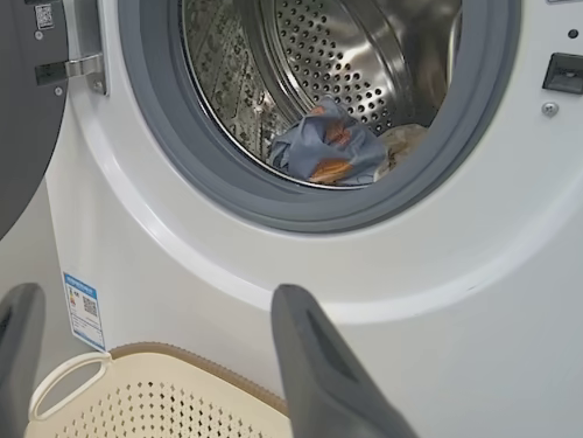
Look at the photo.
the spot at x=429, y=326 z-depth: 45.7 centimetres
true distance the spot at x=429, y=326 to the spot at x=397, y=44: 40.8 centimetres
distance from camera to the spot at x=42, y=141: 50.2 centimetres
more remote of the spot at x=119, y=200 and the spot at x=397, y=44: the spot at x=397, y=44
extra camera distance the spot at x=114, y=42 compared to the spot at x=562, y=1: 16.0 centimetres
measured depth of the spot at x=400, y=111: 76.1 centimetres
